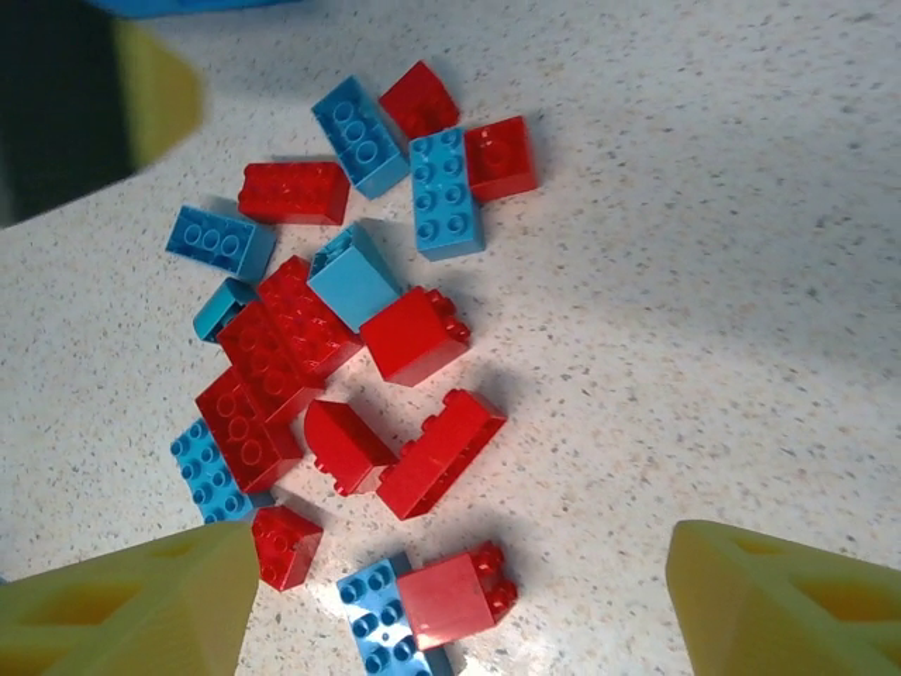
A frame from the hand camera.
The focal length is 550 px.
To get to the red lego located at (458, 433), what vertical direction in the photo does the light blue lego located at (445, 210) need to move in?
down

What 3D move in camera directions (left/right, up/down, forward/back) takes the blue brick located at (370, 155) to the position of the light blue lego located at (445, 210)?
right 1.7 in / down 1.5 in / back 1.1 in

